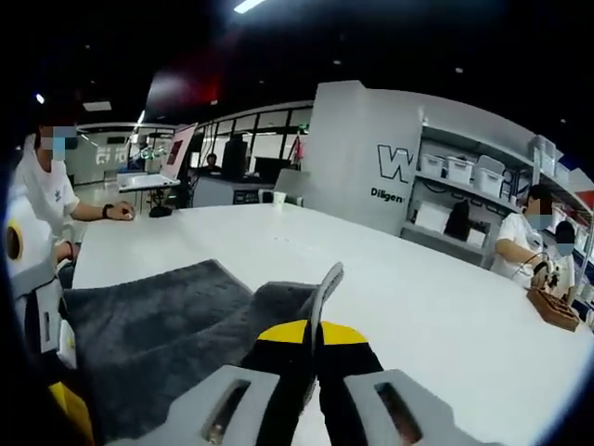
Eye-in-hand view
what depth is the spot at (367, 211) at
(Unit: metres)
2.748 metres

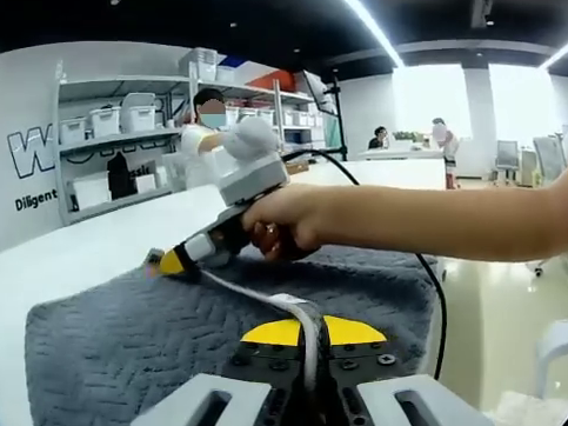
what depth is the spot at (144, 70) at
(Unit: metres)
2.434 metres

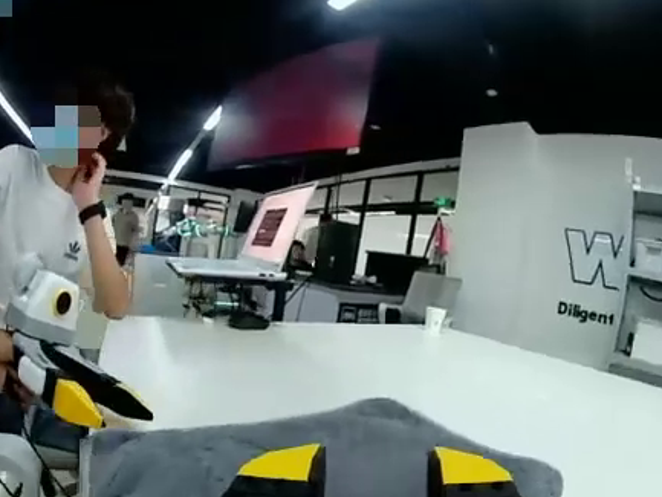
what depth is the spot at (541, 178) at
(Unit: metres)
2.496 metres

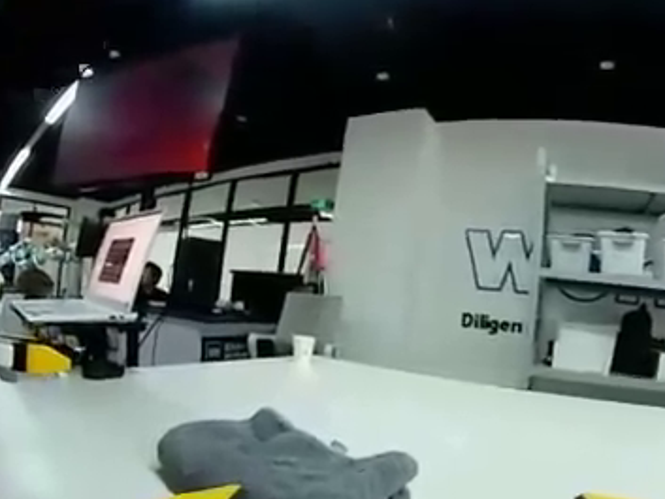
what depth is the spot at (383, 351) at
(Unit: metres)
2.888 metres

